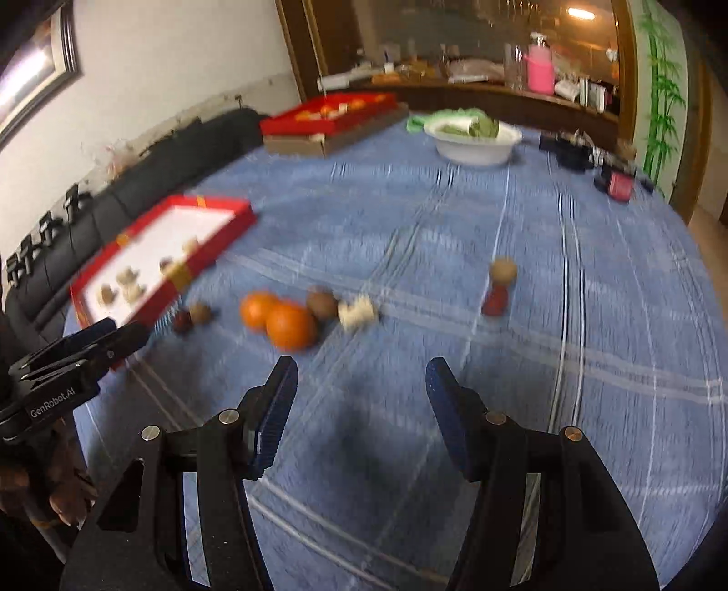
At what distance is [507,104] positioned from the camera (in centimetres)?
56.0

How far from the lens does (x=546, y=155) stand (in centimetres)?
37.2

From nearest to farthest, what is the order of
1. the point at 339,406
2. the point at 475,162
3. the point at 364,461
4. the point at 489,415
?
the point at 489,415
the point at 364,461
the point at 339,406
the point at 475,162

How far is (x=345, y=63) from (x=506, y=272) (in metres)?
1.39

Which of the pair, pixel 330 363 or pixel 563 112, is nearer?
pixel 330 363

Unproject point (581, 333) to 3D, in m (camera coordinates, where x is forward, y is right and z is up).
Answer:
(0.152, 0.157, -0.026)

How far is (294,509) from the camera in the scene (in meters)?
0.11

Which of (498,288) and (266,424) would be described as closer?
(266,424)

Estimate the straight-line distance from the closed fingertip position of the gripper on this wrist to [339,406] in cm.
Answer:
4.1

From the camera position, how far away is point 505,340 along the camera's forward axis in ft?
0.54

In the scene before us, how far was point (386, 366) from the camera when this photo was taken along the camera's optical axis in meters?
0.17

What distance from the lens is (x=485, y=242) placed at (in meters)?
0.23

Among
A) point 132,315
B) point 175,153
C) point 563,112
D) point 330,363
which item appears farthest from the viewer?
point 175,153

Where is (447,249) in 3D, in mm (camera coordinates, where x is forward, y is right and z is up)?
(234, 76, 41)

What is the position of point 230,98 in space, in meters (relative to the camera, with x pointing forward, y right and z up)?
(1.151, -0.729, 1.108)

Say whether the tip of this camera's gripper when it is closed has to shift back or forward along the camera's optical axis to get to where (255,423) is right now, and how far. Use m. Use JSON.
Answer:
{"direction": "back", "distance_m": 0.057}

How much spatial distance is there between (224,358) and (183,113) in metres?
1.55

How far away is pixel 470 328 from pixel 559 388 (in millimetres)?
74

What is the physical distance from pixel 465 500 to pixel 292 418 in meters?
0.11

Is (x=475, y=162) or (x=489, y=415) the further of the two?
(x=475, y=162)

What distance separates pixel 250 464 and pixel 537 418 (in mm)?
147

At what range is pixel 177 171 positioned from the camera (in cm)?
100.9

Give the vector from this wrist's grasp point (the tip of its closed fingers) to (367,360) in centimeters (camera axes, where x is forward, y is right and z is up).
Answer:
(4.6, 0.3, -0.4)

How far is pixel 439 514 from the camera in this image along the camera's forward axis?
102 millimetres

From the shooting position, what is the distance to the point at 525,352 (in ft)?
0.51

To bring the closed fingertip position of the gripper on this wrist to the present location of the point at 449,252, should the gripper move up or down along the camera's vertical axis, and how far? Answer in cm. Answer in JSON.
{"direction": "up", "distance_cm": 7.5}

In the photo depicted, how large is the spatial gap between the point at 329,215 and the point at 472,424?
27.8 cm
